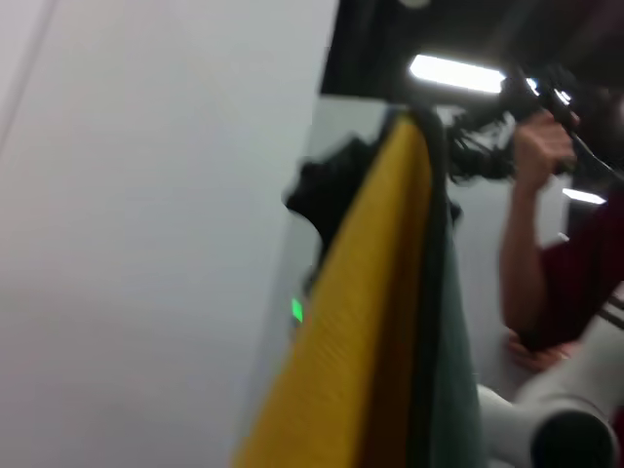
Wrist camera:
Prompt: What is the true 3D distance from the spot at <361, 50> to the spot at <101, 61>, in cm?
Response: approximately 277.3 cm

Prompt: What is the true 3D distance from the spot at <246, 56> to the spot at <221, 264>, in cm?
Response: approximately 29.7 cm

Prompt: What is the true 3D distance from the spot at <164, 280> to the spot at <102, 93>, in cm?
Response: approximately 26.0 cm

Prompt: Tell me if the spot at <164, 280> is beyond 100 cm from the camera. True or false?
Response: false

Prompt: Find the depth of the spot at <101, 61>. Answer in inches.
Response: approximately 31.2 in

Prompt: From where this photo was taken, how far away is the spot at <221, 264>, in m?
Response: approximately 0.778 m

